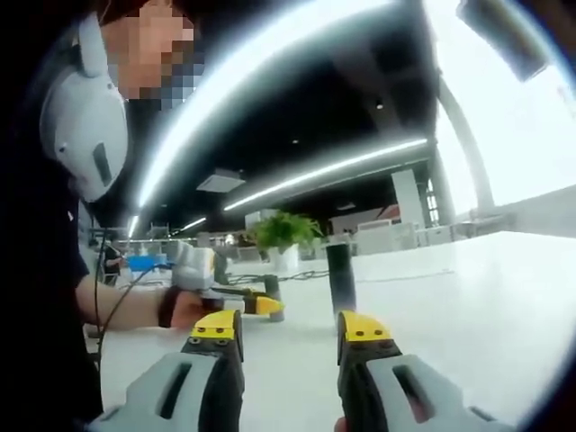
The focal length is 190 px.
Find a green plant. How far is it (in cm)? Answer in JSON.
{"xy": [284, 229], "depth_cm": 95.1}
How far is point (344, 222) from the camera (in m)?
5.017
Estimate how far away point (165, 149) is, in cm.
248.1
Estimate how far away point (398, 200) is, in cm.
449.8
